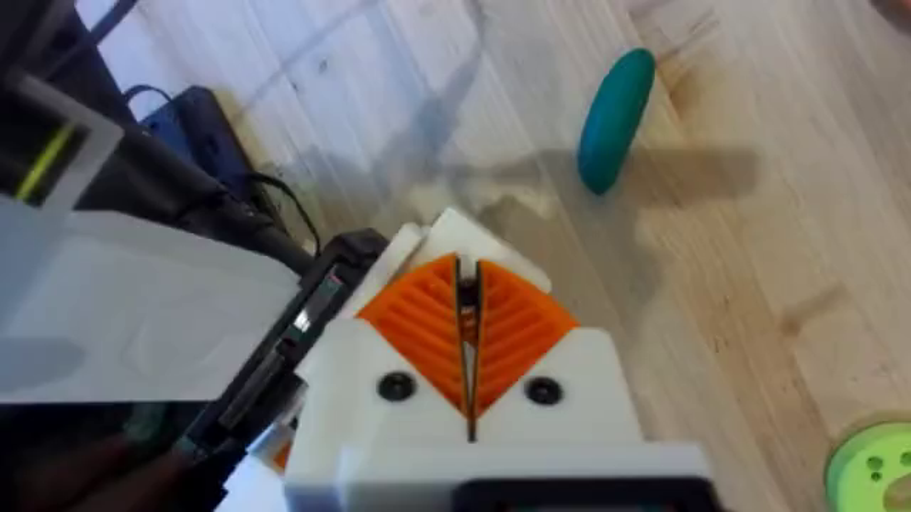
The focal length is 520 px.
Q1. Does the teal vegetable fit in 5 centimetres of space side to side?
A1. yes

Q2. What is the longest dimension of the teal vegetable? No need to be exact. Spell it out.
A2. nine centimetres

